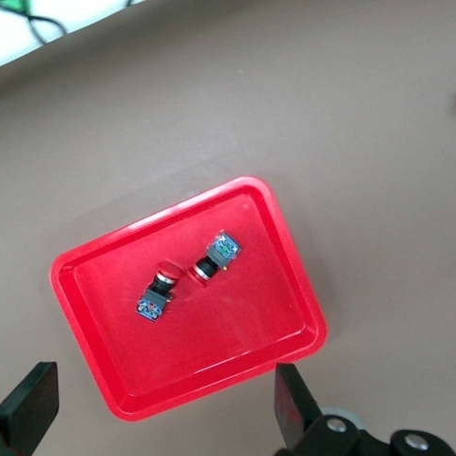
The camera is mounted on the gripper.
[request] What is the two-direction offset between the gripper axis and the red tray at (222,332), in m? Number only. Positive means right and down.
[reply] [0.056, 0.116]
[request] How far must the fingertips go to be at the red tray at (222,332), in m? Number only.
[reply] 0.383
